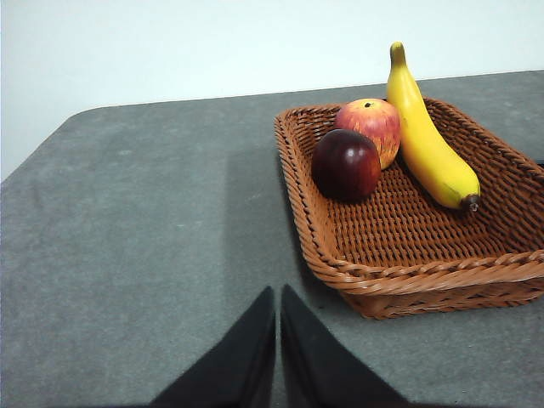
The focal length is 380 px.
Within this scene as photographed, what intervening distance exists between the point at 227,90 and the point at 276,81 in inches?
3.49

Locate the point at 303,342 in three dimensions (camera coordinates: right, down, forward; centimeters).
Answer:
(0.5, 3.1, 8.6)

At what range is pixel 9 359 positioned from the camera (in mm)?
248

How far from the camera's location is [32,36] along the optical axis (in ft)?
1.984

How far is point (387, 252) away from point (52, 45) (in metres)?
0.615

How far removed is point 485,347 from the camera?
239mm

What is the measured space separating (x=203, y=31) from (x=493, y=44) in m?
0.509

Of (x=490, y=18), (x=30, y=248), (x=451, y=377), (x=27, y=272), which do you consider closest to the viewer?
(x=451, y=377)

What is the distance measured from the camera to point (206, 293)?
28.8 cm

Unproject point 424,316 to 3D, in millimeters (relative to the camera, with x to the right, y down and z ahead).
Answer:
(98, 75, 261)

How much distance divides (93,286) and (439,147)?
1.049ft

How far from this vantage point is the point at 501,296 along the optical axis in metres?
0.249

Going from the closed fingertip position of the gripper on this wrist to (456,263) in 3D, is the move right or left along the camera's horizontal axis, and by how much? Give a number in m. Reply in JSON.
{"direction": "right", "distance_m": 0.095}

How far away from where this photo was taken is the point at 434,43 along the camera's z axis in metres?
0.680

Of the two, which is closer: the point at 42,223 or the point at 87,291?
the point at 87,291

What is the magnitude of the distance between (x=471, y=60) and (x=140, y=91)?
1.943 feet

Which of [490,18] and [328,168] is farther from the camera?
[490,18]

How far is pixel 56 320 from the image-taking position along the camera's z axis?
274 millimetres

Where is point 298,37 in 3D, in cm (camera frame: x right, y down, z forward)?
(3.4, -27.9, 64.9)

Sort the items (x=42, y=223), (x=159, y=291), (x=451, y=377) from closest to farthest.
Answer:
(x=451, y=377), (x=159, y=291), (x=42, y=223)

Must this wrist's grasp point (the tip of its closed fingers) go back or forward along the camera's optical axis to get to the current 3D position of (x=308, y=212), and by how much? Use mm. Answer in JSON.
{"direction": "forward", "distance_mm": 140}

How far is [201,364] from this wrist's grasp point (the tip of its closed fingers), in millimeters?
47

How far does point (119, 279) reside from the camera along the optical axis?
0.306 metres

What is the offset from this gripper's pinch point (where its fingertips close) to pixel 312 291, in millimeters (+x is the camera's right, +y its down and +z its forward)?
(24, 35, 161)

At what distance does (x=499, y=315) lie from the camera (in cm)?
25.9

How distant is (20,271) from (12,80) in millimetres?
464

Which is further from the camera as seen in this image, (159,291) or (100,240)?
(100,240)
